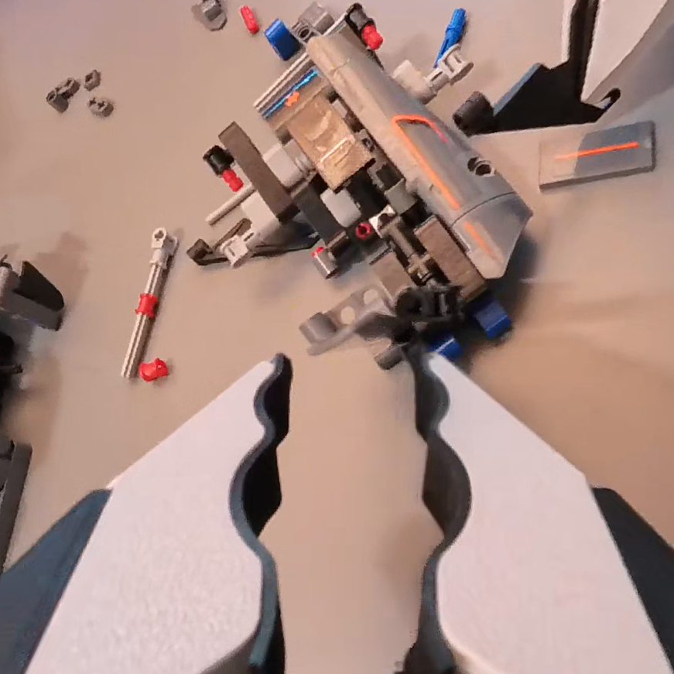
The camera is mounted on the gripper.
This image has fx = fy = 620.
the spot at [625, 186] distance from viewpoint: 19.2 cm
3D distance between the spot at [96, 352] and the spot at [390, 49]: 16.9 cm
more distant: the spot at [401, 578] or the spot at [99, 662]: The spot at [401, 578]
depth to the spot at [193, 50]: 31.4 cm
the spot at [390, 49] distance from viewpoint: 25.8 cm
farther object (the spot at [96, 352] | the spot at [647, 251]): The spot at [96, 352]
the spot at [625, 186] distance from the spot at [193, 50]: 21.3 cm
